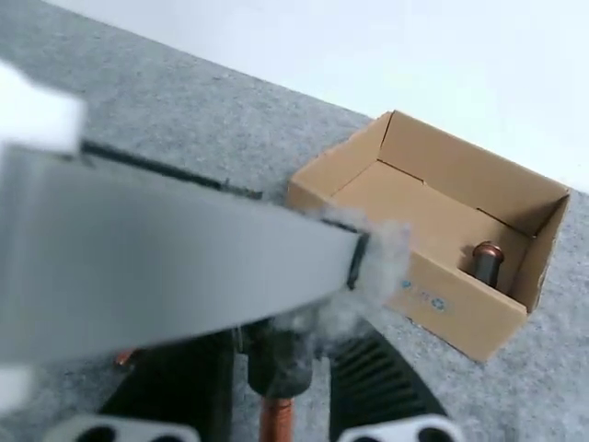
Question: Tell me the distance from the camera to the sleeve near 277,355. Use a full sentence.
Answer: The distance between the camera and the sleeve near 277,355 comes out to 10.9 cm.

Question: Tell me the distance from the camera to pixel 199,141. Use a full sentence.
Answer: The distance between the camera and pixel 199,141 comes out to 35.9 cm.

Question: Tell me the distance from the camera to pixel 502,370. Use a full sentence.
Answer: The distance between the camera and pixel 502,370 comes out to 23.6 cm.

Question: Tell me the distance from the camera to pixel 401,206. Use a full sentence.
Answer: The distance between the camera and pixel 401,206 comes out to 33.9 cm.

